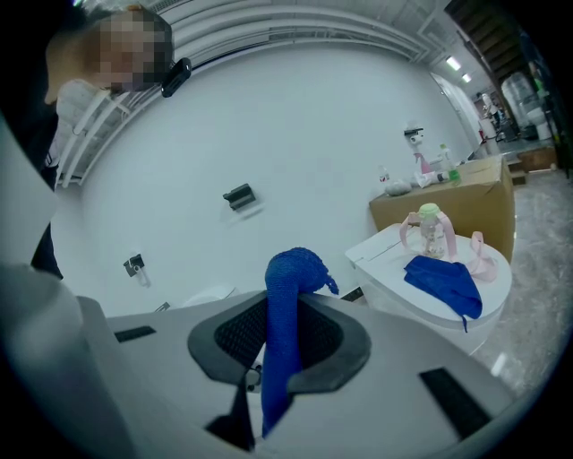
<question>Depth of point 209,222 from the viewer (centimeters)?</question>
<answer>86.1</answer>
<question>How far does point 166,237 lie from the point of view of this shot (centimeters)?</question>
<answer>84.9</answer>
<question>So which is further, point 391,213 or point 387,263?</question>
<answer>point 391,213</answer>
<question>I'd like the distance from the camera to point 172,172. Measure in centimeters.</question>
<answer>83.1</answer>
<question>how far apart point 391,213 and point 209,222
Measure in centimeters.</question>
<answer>119.8</answer>
